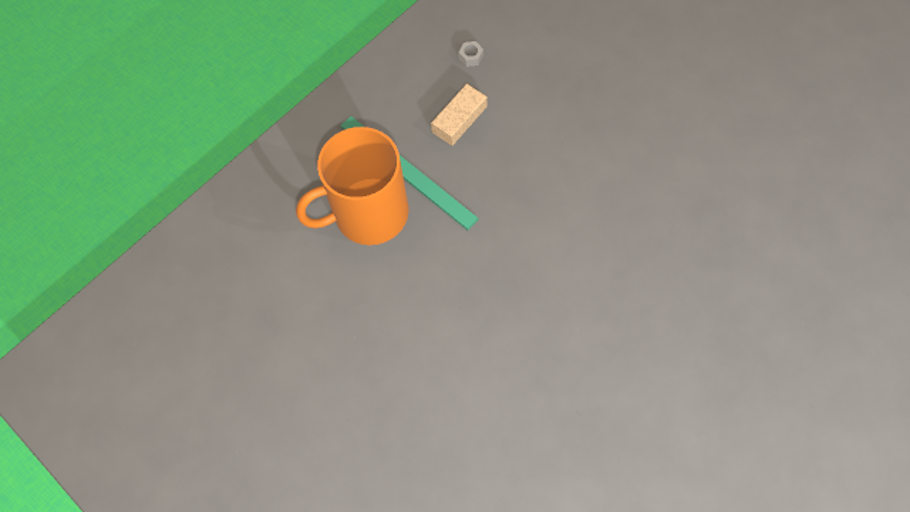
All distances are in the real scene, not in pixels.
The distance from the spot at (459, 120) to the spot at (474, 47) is 11.0 centimeters.
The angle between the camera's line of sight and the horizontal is 67 deg.
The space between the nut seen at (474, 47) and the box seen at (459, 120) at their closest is 3.8 centimeters.
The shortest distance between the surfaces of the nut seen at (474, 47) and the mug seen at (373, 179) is 17.6 centimeters.
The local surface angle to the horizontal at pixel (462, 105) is 0 deg.
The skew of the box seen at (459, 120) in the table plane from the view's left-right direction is 52 deg.
